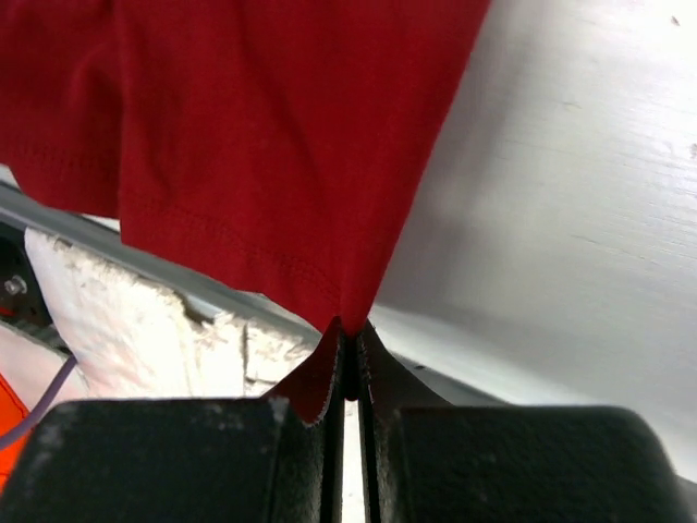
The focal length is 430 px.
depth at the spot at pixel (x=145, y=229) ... 18 centimetres
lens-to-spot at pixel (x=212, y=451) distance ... 3 centimetres
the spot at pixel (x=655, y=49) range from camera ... 10 centimetres
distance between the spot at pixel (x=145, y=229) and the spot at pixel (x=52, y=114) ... 6 centimetres
